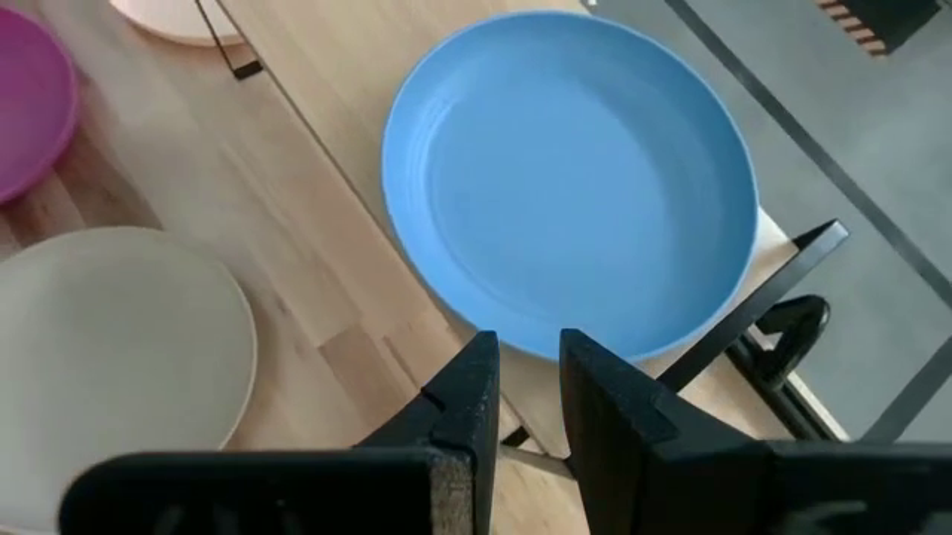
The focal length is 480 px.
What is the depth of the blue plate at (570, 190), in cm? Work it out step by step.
Physical size ≈ 19.0 cm
Edge pixels: (383, 185), (754, 185)
Size in the image = 754 − 383 = 371 px
Depth = focal length × physical size ÷ size in the image = 480 × 19.0 ÷ 371 = 24.6 cm
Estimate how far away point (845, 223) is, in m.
1.512
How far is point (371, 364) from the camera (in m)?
0.373
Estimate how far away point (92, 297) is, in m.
0.354
